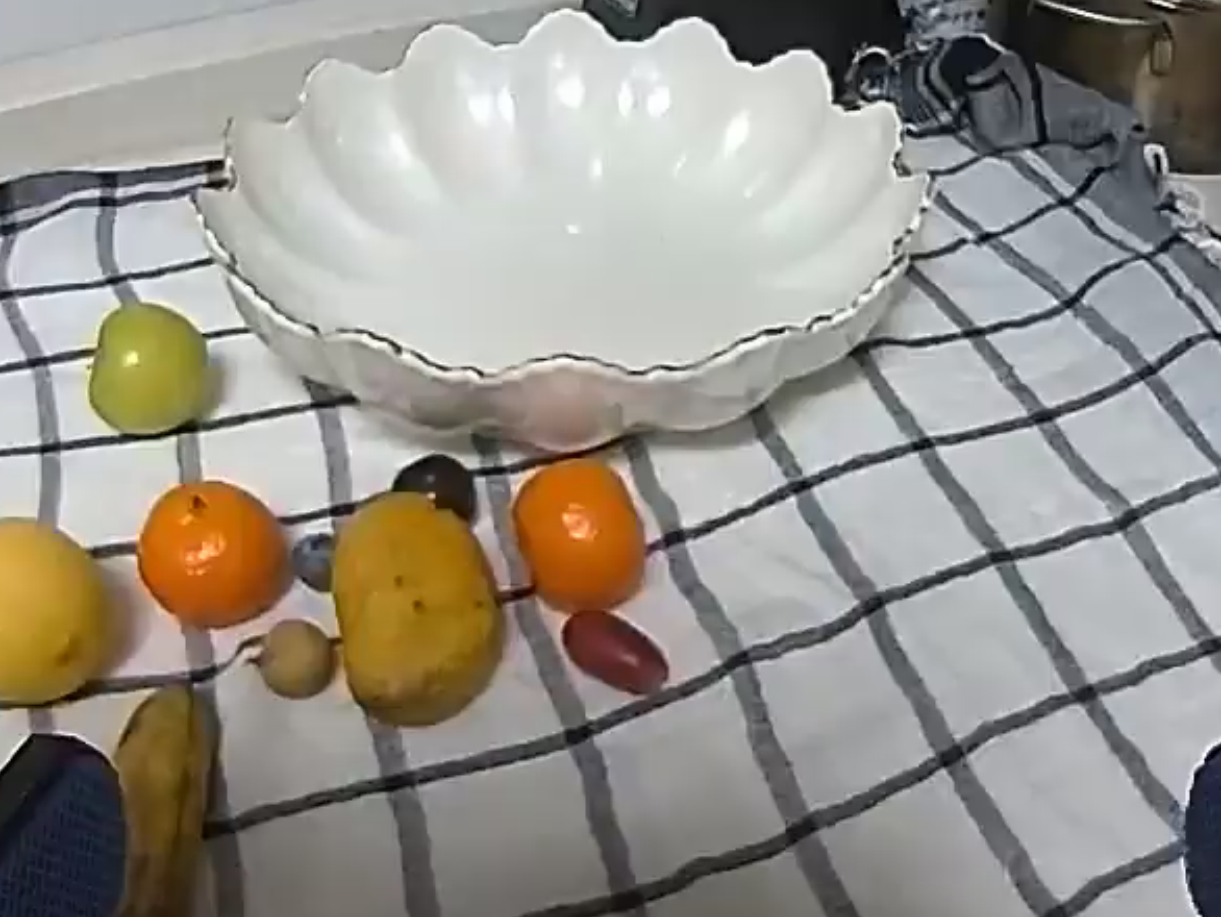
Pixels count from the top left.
Suppose this picture is shown in an ordinary, unmirrored preview. Does the mango at x=419, y=607 appear on the left or right side of the banana at x=163, y=843? -> Right
With left and right reversed by mistake, which of the banana at x=163, y=843 or the mango at x=419, y=607 would be picked as 'the one on the right'? -> The banana
Would swinging the camera right bring the checked cloth at x=846, y=811 closer to the middle of the image? -> Yes
